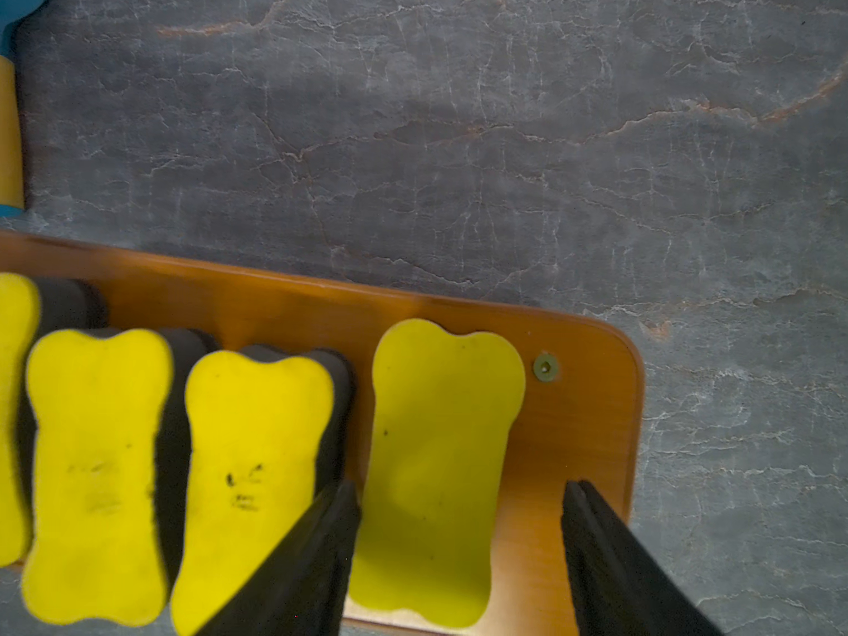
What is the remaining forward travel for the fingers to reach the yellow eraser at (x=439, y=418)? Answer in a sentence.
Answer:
Measured along the approach axis, the fingertips are short of the yellow eraser at (x=439, y=418) by 1.0 cm.
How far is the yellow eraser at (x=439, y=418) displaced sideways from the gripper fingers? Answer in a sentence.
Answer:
The arm's lateral step to align the jaws with the yellow eraser at (x=439, y=418) is 0.5 cm left.
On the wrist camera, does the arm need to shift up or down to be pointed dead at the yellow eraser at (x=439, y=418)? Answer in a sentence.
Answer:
For the jaws to point directly at the yellow eraser at (x=439, y=418), the camera frame direction is up.
